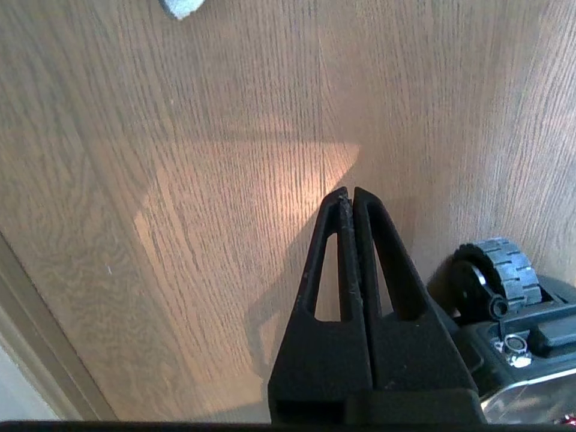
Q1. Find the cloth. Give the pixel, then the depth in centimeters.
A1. Cloth not found.

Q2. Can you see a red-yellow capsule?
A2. No.

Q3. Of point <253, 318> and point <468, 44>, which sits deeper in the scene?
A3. point <253, 318>

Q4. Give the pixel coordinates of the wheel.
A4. <500, 272>

